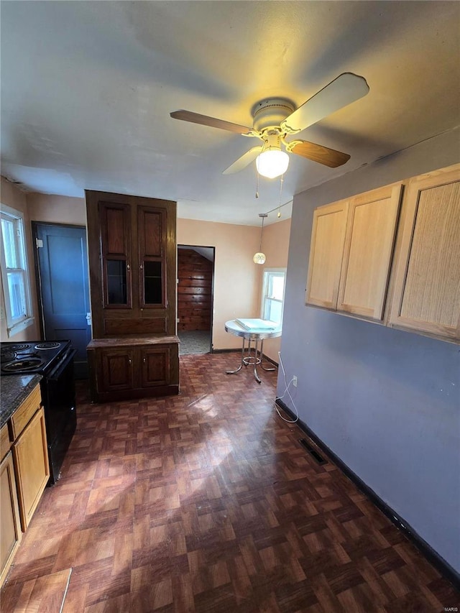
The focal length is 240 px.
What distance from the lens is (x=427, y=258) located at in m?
1.17

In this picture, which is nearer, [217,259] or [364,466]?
[364,466]

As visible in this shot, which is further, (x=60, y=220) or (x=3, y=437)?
(x=60, y=220)

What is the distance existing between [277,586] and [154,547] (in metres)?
0.70

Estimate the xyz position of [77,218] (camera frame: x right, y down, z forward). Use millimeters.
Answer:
(-1984, -1148, 3172)

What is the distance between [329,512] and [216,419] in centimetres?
130

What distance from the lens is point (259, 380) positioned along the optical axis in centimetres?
365

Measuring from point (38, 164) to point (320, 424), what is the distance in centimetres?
337

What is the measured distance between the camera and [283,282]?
4168 millimetres

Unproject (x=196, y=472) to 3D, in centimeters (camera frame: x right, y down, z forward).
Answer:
(-27, 132, 194)

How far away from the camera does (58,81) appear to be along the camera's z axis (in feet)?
3.60

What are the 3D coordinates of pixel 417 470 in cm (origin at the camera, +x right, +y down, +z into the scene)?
(115, 101, 150)

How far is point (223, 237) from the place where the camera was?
4.45 meters

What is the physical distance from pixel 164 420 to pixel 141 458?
54 centimetres

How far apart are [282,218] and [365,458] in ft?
10.8

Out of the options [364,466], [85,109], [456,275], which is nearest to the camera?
[456,275]

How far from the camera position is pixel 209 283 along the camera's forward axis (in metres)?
6.21

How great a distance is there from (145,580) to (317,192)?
2.99 m

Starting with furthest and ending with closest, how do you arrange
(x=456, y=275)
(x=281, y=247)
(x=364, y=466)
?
(x=281, y=247)
(x=364, y=466)
(x=456, y=275)

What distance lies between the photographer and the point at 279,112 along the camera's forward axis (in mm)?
1155

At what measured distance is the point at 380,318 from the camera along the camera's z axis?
53.6 inches

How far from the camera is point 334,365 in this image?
2137 mm

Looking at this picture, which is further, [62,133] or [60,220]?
[60,220]
